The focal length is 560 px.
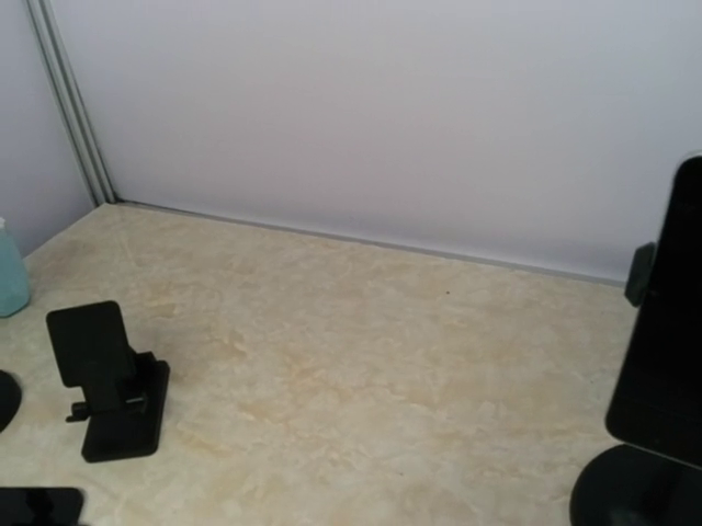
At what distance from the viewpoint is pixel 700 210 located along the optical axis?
201 mm

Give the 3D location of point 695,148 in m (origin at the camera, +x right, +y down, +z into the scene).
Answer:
(0.330, -0.108, 0.470)

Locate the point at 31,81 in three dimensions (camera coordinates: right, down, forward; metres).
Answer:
(-0.495, -0.287, 0.789)

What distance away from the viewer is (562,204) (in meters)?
0.571

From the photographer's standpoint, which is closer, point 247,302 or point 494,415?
point 494,415

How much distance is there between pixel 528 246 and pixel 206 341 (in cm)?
36.9

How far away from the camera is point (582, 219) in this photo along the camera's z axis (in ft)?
1.866

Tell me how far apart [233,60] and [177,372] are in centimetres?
38.8

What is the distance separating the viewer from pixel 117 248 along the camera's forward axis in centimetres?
76.6

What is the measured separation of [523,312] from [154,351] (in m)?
0.381

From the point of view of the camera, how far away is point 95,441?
1.505ft

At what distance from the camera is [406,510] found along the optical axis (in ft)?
1.246

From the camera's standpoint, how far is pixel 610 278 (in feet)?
1.921

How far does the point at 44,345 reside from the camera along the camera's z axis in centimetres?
59.5

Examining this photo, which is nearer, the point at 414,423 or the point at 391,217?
the point at 414,423

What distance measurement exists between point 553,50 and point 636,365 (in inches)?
14.14

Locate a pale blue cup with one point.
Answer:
[8, 283]

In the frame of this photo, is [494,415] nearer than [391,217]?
Yes
